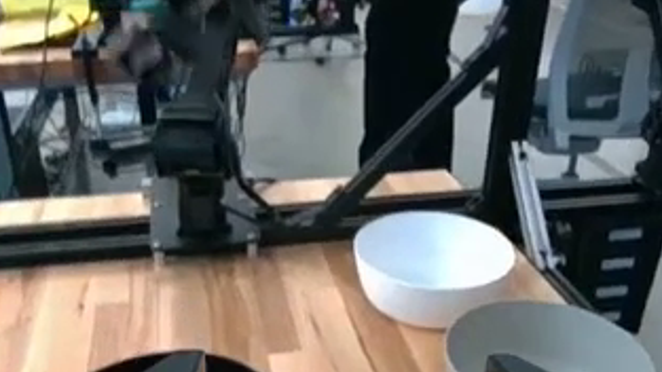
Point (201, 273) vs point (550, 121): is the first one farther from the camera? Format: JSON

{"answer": false}

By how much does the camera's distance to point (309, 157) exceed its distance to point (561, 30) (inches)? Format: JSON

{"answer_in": 32.5}

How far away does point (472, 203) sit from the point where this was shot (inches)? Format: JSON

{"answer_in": 35.5}

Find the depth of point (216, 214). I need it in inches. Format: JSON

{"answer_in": 31.8}

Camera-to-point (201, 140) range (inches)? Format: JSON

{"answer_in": 29.6}

